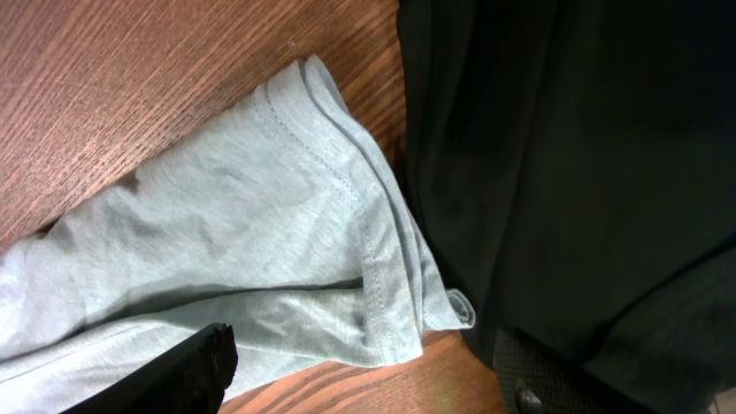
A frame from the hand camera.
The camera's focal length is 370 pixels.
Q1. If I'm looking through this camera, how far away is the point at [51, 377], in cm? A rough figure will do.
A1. 22 centimeters

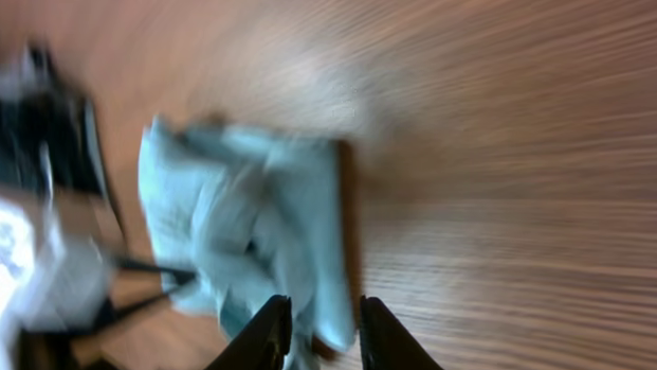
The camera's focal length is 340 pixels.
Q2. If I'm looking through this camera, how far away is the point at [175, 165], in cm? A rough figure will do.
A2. 26 centimeters

